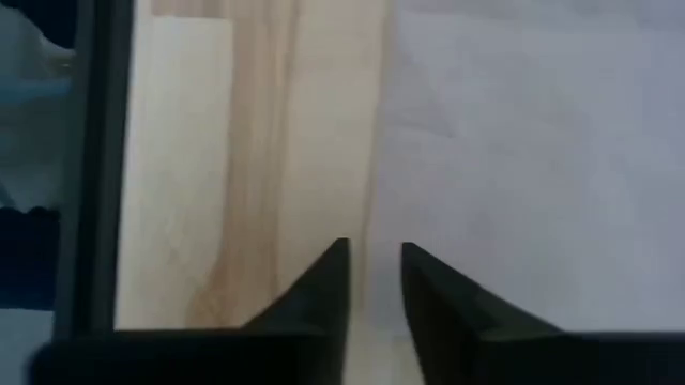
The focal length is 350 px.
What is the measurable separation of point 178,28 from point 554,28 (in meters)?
0.143

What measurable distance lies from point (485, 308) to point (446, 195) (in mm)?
67

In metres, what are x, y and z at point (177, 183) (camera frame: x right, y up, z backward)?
(-0.058, 0.004, -0.122)

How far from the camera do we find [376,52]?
0.129 meters

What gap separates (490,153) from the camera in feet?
0.423

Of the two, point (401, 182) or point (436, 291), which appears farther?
point (401, 182)

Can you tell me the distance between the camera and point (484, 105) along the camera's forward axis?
0.427 ft

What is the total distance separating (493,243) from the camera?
0.128 metres

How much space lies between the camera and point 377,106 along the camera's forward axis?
5.04 inches

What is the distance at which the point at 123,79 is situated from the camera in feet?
0.403

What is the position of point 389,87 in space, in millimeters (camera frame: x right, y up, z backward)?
(17, 40, -129)

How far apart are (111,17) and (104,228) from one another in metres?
0.076

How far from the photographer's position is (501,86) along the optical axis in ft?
0.430

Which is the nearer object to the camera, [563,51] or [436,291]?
[436,291]

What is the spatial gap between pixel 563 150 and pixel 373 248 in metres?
0.082

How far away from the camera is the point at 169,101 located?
12.4 centimetres

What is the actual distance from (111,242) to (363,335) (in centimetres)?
9.3

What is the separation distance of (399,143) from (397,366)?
0.080m

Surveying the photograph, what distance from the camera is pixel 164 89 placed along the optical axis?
0.124 meters

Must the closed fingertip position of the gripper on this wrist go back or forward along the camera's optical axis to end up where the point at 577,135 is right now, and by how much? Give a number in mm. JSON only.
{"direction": "forward", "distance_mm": 22}

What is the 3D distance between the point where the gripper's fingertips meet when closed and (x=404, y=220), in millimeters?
22

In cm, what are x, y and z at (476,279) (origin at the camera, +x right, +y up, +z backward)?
(4.9, -3.1, -12.7)

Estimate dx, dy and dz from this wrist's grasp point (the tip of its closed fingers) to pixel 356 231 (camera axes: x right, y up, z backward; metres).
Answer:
(-0.006, 0.005, -0.015)

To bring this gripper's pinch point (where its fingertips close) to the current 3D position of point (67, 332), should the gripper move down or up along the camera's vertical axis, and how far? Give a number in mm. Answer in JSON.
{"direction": "down", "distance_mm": 27}
